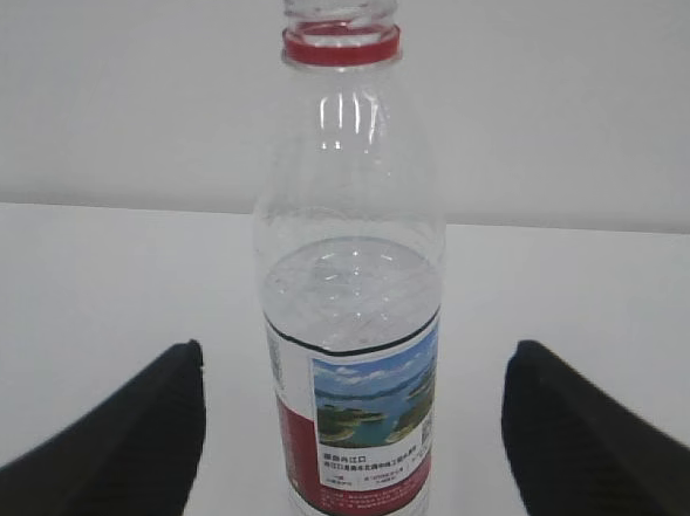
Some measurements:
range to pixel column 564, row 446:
9.1 centimeters
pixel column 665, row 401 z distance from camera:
31.5 centimeters
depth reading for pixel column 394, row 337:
17.9 centimeters
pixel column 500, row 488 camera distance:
27.7 centimeters
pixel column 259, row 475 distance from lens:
28.9 centimeters
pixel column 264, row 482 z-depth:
28.5 centimeters
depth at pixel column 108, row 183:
51.0 centimeters
